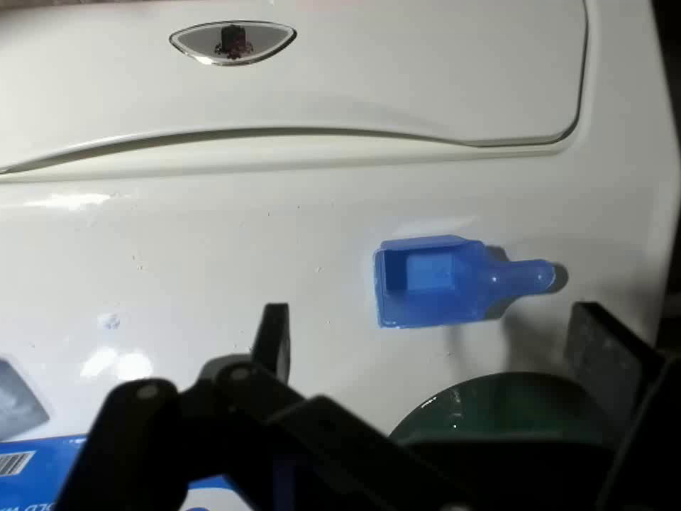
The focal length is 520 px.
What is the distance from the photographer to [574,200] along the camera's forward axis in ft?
1.306

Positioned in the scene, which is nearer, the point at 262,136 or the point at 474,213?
the point at 262,136

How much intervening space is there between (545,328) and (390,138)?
20.3 cm

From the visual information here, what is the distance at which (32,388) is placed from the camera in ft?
1.381

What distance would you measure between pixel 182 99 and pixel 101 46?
0.198 feet

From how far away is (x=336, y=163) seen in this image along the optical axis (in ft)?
1.251

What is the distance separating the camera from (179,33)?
13.64 inches

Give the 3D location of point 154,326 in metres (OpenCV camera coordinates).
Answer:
(-0.148, 0.056, 0.410)

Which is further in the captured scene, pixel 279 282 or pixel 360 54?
pixel 279 282

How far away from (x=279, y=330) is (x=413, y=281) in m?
0.260

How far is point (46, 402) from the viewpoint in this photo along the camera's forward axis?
425 mm

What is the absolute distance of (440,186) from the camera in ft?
1.277

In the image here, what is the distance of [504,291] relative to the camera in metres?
0.391

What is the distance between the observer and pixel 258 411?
102 mm

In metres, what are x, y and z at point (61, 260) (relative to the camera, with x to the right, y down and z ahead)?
(-0.211, 0.004, 0.391)

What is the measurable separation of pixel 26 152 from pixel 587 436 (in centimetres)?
49.2

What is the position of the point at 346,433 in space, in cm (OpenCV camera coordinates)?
(0.1, 3.0, 8.9)

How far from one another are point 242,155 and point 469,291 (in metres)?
0.193

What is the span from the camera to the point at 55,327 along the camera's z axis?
1.333 ft

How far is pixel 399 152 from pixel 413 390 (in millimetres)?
199
